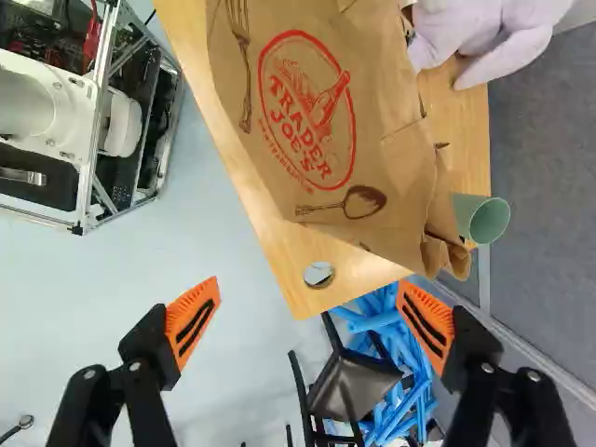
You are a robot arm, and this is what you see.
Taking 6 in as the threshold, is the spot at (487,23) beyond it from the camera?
yep
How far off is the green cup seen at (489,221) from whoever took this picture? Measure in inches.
Close to 17.2 in.
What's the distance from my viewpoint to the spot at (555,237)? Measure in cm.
Estimated at 53.5 cm.
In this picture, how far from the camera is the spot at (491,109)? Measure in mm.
It's about 539 mm away.
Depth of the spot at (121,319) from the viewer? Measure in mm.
Estimated at 1198 mm.
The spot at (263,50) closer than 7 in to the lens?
nope
